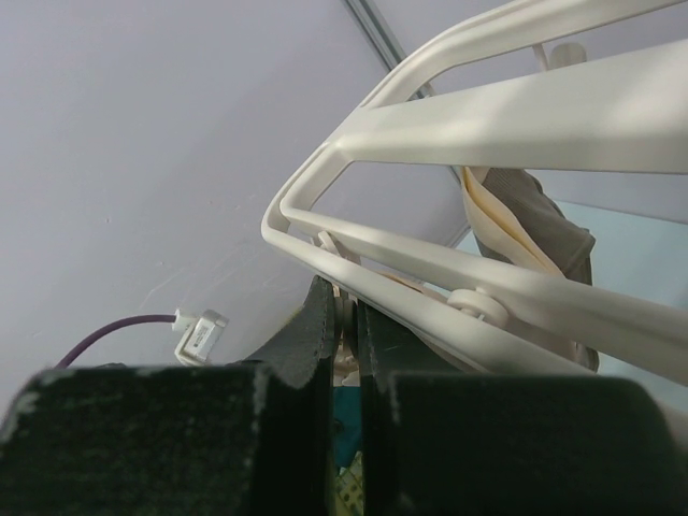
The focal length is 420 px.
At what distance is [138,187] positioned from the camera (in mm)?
586

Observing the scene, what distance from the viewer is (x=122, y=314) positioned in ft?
2.009

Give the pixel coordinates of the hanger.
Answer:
[505, 140]

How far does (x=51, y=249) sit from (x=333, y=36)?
53.2cm

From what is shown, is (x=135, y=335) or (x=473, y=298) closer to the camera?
(x=473, y=298)

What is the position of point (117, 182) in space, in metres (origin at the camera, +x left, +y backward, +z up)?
(0.318, -0.574, 0.096)

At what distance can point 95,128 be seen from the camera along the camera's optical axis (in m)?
0.548

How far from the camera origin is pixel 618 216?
0.616m

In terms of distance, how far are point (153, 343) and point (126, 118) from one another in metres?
0.340

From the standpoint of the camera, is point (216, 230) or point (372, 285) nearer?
point (372, 285)

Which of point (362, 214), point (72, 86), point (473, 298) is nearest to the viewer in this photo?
point (473, 298)

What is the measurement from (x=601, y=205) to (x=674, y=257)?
5.57 inches

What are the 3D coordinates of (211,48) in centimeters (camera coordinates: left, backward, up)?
(19.1, -58.9, 29.1)

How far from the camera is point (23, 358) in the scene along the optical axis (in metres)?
0.568

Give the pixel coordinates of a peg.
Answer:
(347, 318)

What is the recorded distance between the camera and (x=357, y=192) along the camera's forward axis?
756 millimetres

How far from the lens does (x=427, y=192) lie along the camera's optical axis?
0.828 meters

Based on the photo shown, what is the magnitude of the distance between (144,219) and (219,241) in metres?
0.114

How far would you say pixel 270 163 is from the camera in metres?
0.667
